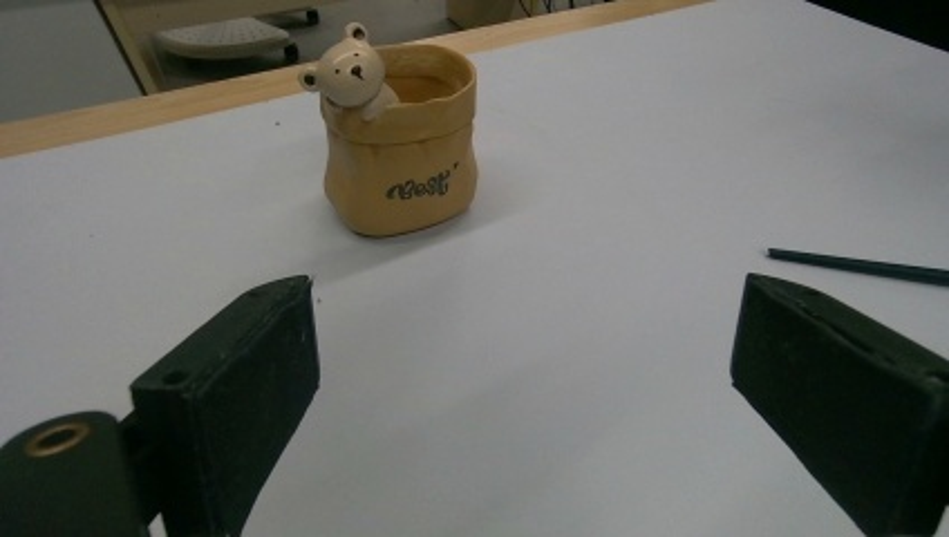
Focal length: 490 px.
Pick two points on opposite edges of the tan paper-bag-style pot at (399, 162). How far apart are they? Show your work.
True size ≈ 10.1 cm
Edges: (398, 45), (398, 233)
Size in pixels = 233 - 45 = 188 px
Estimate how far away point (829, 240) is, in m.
0.278
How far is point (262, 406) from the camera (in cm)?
7.5
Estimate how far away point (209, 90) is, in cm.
41.7
